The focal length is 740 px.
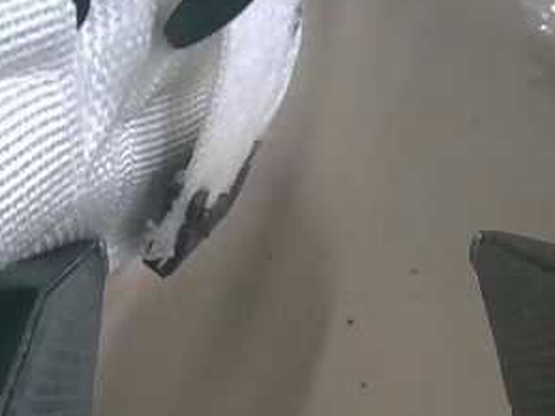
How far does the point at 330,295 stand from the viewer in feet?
0.449

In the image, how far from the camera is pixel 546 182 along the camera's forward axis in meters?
0.193

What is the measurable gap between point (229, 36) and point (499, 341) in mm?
56

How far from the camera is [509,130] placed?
20.2cm

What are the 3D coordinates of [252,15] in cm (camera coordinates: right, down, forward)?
(-0.3, -2.4, 9.2)

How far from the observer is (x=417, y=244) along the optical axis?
156 mm

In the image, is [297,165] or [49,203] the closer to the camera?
[49,203]

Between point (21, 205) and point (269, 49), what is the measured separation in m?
0.044

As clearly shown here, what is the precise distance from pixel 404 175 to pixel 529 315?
81 mm

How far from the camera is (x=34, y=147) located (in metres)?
0.072

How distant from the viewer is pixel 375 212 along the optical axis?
0.514ft

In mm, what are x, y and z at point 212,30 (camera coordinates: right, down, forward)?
(-8, -21, 89)

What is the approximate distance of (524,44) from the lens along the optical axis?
24.1 cm

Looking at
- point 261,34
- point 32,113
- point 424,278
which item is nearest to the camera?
point 32,113

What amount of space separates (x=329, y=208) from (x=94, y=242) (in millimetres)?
67

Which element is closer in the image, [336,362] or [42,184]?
[42,184]

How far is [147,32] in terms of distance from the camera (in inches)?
3.38

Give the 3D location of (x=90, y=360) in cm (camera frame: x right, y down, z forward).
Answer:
(-2.5, 2.0, 9.7)

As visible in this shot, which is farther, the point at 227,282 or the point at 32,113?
the point at 227,282

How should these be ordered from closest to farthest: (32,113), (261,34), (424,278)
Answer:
(32,113), (261,34), (424,278)

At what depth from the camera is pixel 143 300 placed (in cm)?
11.8

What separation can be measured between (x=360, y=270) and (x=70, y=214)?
0.073 meters

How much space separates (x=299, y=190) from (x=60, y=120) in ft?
0.264
